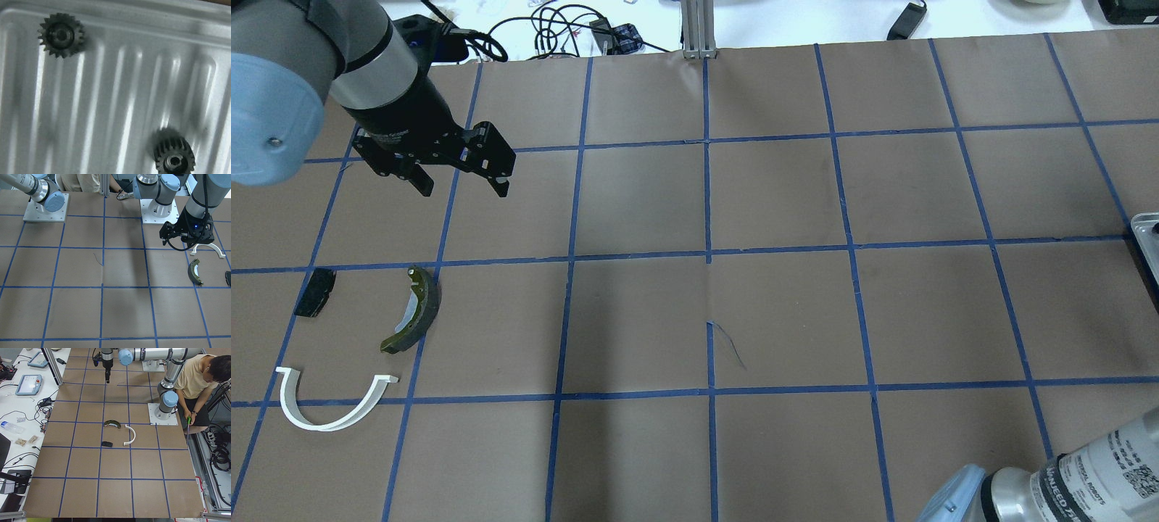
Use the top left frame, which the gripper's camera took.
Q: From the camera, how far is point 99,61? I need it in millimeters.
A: 168 millimeters
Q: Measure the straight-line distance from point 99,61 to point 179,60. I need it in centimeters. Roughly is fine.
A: 4 centimeters
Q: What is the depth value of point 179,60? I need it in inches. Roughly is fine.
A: 6 inches
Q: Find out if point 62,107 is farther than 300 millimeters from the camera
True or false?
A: false
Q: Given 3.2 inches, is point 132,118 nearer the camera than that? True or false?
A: false
